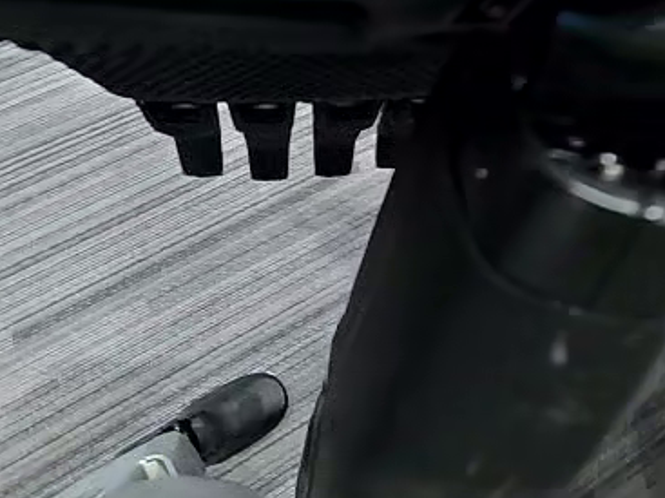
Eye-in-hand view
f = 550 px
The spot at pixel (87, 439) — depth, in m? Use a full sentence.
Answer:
The distance between the lens and the spot at pixel (87, 439) is 0.562 metres.
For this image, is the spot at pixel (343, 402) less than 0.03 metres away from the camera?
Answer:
No.
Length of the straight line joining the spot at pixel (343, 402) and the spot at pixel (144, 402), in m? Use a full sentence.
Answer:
The spot at pixel (343, 402) and the spot at pixel (144, 402) sit about 0.572 metres from each other.
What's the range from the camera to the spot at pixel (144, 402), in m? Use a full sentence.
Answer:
Seen from the camera, the spot at pixel (144, 402) lies at a depth of 0.581 metres.
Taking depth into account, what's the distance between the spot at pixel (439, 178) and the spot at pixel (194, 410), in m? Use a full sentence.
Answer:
The estimated distance from the spot at pixel (194, 410) to the spot at pixel (439, 178) is 0.556 metres.
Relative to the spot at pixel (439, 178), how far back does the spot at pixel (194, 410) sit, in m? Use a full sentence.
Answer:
With the spot at pixel (439, 178) set to zero depth, the spot at pixel (194, 410) sits at 0.506 metres.
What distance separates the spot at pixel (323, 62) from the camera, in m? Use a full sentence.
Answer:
In this image, the depth of the spot at pixel (323, 62) is roughly 0.069 metres.
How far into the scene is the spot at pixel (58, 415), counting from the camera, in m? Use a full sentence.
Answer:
The distance between the lens and the spot at pixel (58, 415) is 0.564 metres.
